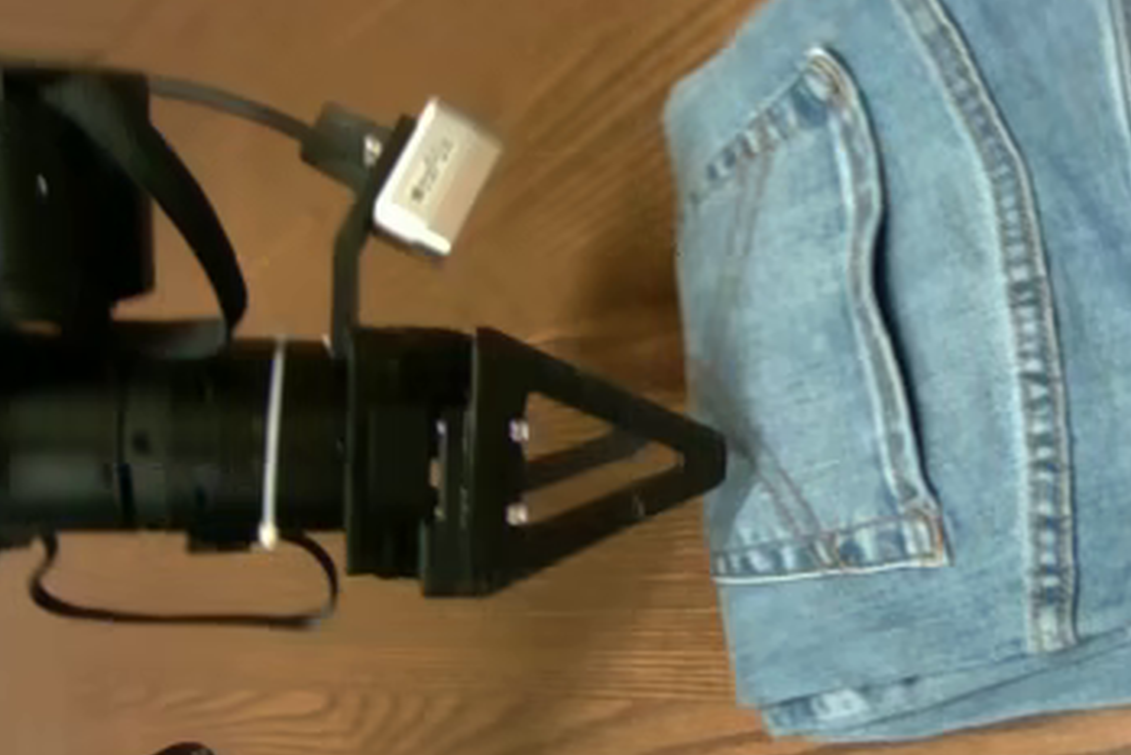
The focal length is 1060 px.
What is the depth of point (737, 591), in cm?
32.0
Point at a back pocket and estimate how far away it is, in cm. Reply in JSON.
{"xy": [818, 507], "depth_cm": 29.9}
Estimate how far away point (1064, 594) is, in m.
0.259
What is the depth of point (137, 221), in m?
0.269
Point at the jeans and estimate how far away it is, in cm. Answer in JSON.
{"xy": [1100, 371], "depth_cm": 25.6}
